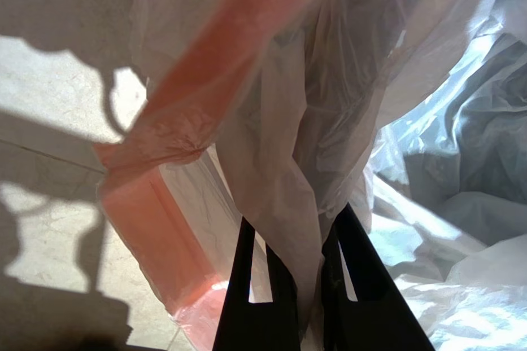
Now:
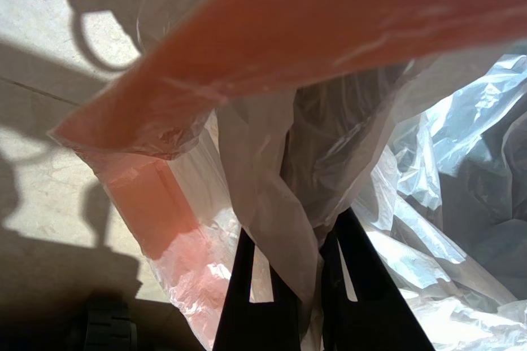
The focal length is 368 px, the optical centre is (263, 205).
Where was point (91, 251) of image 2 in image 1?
[84, 296]
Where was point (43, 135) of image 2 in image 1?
[43, 190]
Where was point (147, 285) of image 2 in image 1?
[137, 330]
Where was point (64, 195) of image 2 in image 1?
[60, 243]
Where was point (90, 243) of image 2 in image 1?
[83, 288]
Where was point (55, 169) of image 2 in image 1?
[53, 219]
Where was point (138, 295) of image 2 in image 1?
[128, 341]
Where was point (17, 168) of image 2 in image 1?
[20, 219]
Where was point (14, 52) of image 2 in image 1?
[23, 123]
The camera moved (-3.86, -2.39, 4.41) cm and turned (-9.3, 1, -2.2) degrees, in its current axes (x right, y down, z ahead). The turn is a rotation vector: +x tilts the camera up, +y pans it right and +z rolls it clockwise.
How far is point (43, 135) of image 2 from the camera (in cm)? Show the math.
Same point in image 1: (43, 190)
Lens distortion: small
Corrected for the turn = (43, 190) rotated by (9.3, -1, 2.2) degrees = (31, 120)
Shift in y = 120 - 135 = -15 px
Pixels from centre = 120 - 205 = -85 px
Depth = (focal length * move down - pixels from centre * move ahead) / shift = (368 * (-2.39) - (-85) * 4.41) / (-15) = (-879.52 - (-374.85)) / (-15) = -504.67 / (-15) = 33.6 cm
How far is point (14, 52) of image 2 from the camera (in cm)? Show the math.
Same point in image 1: (23, 123)
Lens distortion: small
Corrected for the turn = (23, 123) rotated by (9.3, -1, 2.2) degrees = (5, 46)
Shift in x = 5 - 14 = -9 px, too small to triangulate
Estimated depth ~ 28.9 cm
